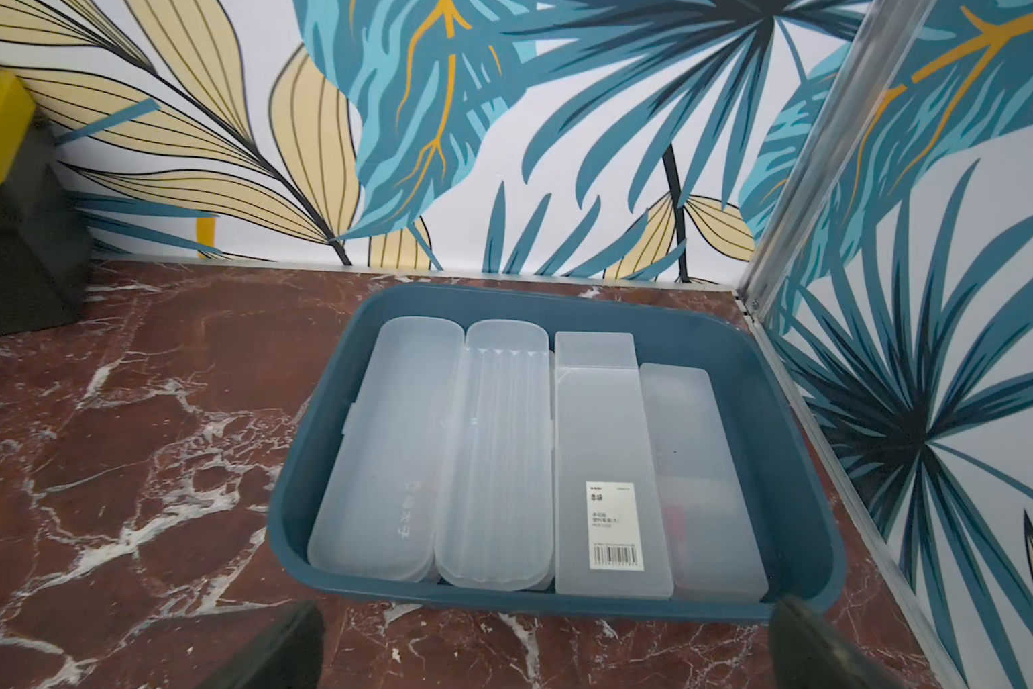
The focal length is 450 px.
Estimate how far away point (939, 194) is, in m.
0.38
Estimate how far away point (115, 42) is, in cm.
40.3
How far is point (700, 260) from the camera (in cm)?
59.9
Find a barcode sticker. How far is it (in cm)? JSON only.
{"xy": [610, 524], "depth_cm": 29.1}
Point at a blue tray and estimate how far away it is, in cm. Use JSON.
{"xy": [788, 468], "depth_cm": 33.5}
